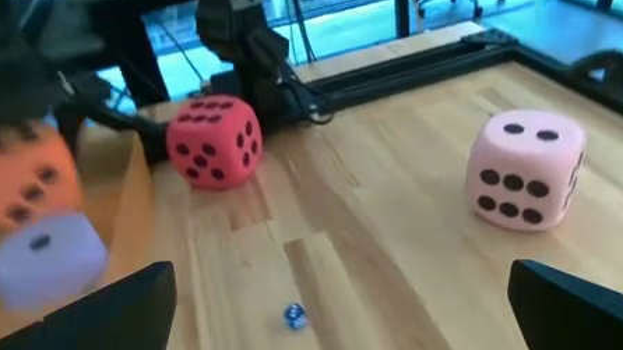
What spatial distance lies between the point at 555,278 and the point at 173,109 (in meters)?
0.693

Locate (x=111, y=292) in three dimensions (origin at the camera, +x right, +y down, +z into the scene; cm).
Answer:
(-3.8, 2.2, 8.4)

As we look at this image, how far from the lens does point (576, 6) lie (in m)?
3.087

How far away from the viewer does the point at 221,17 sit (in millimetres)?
519

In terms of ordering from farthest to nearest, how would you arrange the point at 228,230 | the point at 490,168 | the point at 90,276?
the point at 228,230
the point at 490,168
the point at 90,276

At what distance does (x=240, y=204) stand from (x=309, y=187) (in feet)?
0.253

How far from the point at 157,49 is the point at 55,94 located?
0.614 meters

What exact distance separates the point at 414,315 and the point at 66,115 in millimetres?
368

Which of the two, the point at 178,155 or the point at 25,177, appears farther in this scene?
the point at 178,155

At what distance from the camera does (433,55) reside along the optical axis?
0.686m

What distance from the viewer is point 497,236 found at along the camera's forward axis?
0.394 m

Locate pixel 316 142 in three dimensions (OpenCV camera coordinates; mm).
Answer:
(6, -40, 569)

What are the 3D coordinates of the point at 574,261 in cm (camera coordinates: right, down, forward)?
(21.2, 7.0, 35.9)

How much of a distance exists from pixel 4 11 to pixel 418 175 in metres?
0.402

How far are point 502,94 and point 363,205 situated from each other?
0.273 meters

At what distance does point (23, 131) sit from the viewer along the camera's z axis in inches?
15.38

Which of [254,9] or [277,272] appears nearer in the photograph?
[277,272]

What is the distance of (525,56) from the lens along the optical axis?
64.0 centimetres

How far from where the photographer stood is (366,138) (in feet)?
1.833

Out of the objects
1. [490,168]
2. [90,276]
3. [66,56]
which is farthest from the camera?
[66,56]

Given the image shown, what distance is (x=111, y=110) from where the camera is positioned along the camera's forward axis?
1.777 ft

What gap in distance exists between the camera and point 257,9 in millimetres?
536

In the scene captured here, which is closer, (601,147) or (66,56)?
(601,147)
